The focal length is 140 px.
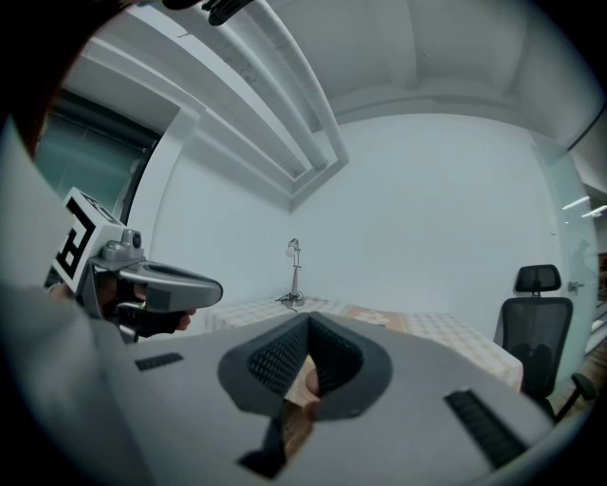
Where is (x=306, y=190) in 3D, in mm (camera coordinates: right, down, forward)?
(-17, -465, 1234)

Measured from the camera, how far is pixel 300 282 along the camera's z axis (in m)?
1.109

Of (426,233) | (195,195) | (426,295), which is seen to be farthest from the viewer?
(426,233)

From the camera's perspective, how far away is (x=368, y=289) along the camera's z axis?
86.5 cm

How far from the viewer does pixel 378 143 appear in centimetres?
98.3

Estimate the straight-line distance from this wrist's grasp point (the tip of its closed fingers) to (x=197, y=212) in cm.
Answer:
76.8

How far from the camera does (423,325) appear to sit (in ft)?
1.703

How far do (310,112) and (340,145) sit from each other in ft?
3.018

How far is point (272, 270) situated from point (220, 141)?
94.2 cm

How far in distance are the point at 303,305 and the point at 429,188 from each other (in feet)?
3.803

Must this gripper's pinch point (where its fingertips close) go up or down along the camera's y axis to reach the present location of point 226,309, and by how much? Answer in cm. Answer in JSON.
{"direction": "down", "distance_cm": 29.3}

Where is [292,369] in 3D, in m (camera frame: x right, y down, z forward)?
(-0.010, 0.081, 0.072)

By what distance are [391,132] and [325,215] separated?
949mm

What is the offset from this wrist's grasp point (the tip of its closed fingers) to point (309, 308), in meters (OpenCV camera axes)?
(0.013, 0.349, 0.701)

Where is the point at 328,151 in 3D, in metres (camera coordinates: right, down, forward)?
(0.187, -0.851, 1.199)

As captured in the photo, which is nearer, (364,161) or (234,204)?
(234,204)

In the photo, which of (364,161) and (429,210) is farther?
(364,161)

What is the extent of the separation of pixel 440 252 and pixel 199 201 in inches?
55.04

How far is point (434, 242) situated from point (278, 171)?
1288 millimetres

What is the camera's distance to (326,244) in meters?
1.059

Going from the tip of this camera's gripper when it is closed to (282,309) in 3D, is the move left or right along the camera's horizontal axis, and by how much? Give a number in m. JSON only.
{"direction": "left", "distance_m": 0.143}

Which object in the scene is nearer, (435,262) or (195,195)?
(195,195)

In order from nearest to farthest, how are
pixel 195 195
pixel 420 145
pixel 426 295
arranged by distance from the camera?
pixel 195 195 < pixel 426 295 < pixel 420 145

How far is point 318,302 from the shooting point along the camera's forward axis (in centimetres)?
94.6

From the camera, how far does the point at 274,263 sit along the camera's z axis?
1084 millimetres

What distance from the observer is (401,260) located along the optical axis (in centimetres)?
80.1

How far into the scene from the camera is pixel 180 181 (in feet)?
1.685
